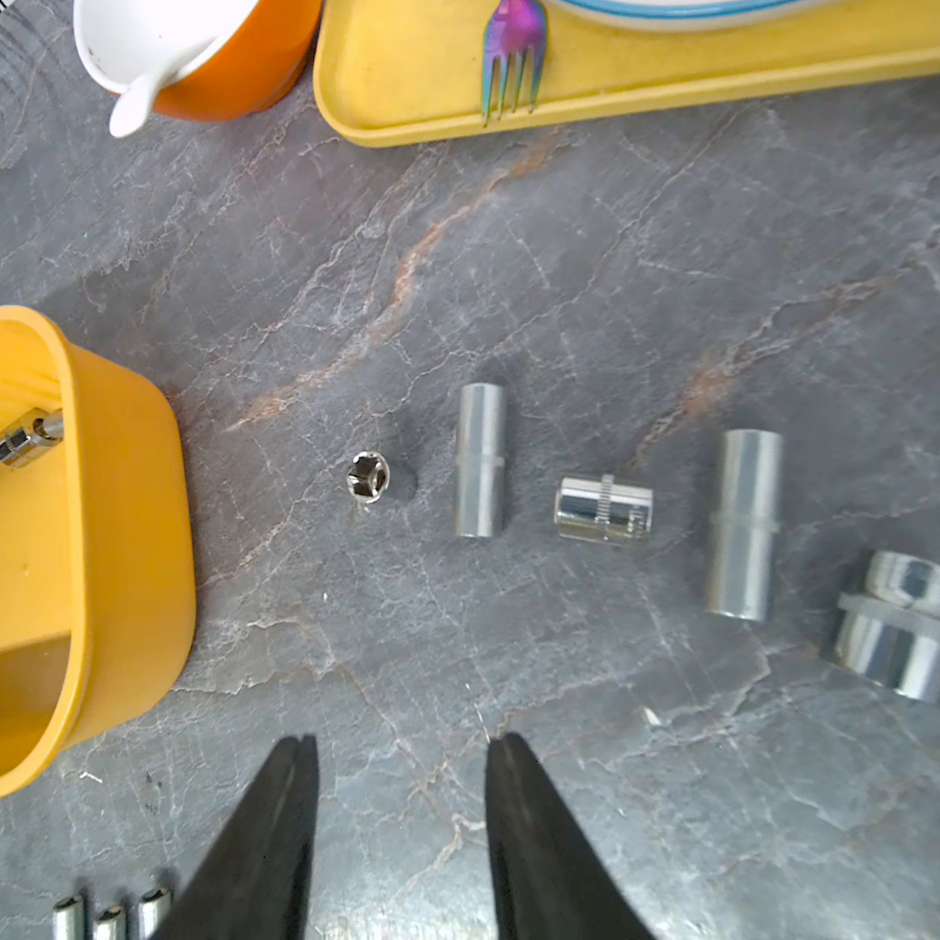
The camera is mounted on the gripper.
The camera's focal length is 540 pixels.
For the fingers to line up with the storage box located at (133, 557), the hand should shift 9.7 cm to the left.
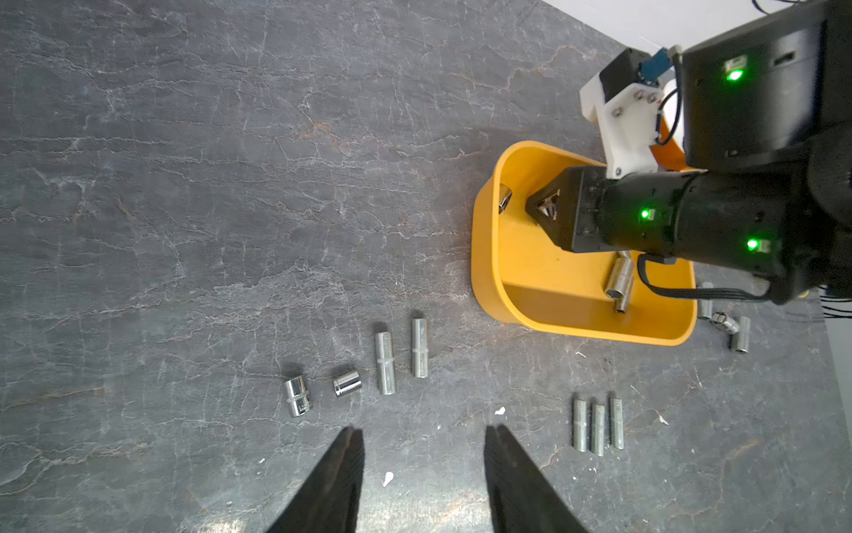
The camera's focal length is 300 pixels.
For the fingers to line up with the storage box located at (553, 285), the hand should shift 14.6 cm to the right.
